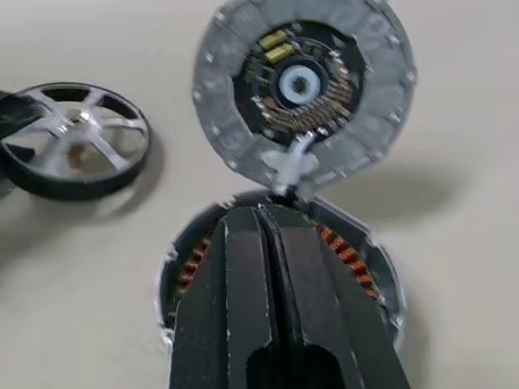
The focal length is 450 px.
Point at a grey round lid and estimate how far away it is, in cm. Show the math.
Position in the image: (306, 71)
Endpoints: (205, 132), (402, 28)
Size in the image = sqrt((402 - 205)^2 + (132 - 28)^2) = 223 px
True size: about 8.9 cm
Depth = focal length * true size / size in the image = 450 * 8.9 / 223 = 18.0 cm
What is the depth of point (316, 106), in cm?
19.0
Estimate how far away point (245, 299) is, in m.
0.068
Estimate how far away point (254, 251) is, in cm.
7.7
